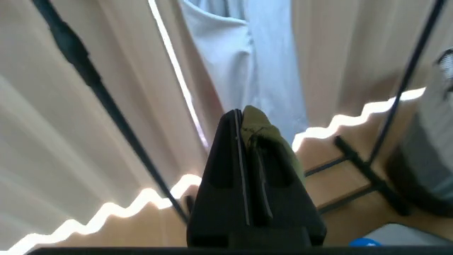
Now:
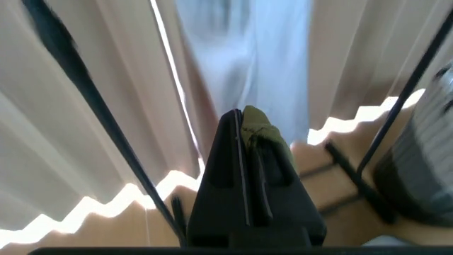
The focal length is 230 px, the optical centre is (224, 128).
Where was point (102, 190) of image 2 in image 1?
[122, 195]
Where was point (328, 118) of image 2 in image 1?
[335, 116]
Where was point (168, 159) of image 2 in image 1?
[180, 160]
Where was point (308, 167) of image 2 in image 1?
[318, 163]
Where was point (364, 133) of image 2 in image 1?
[375, 125]
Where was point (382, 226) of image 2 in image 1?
[397, 218]
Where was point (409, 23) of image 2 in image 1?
[406, 14]
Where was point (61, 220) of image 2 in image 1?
[86, 224]
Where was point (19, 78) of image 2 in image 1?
[44, 91]
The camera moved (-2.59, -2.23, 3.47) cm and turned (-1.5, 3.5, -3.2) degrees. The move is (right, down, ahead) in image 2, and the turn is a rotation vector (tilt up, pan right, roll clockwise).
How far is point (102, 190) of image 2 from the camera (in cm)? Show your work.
Match in image 1: (122, 195)
Lens distortion: small
With the camera's turn undone = (122, 195) rotated by (1.5, -3.5, 3.2) degrees = (102, 184)
Parallax in y = 184 - 190 = -6 px, too small to triangulate
Estimated depth ≈ 83.2 cm
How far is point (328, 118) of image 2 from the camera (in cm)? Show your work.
Match in image 1: (335, 116)
Lens distortion: small
With the camera's turn undone = (335, 116) rotated by (1.5, -3.5, 3.2) degrees = (319, 116)
Parallax in x = 319 - 328 = -9 px, too small to triangulate
Estimated depth ≈ 92.2 cm
